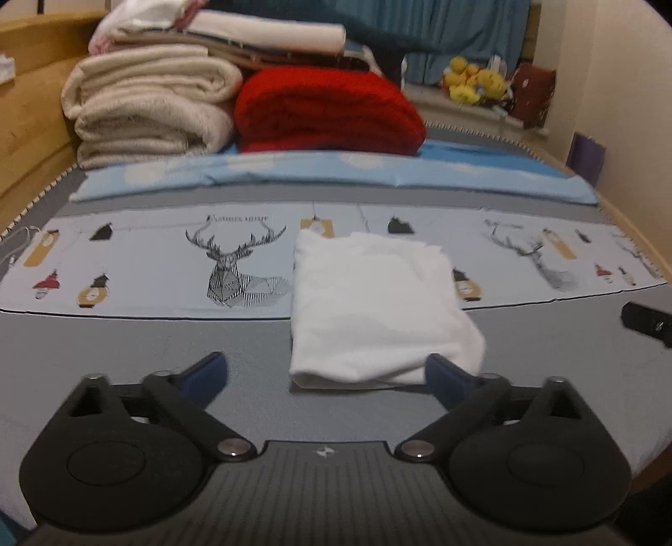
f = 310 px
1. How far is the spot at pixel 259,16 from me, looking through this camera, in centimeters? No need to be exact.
About 72 cm.
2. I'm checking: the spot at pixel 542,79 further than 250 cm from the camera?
No.
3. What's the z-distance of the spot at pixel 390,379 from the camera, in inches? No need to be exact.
About 13 in.
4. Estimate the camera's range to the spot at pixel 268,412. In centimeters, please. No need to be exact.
About 31 cm.
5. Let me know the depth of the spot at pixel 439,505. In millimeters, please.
About 43 mm.
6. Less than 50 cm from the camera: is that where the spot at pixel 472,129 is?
No.
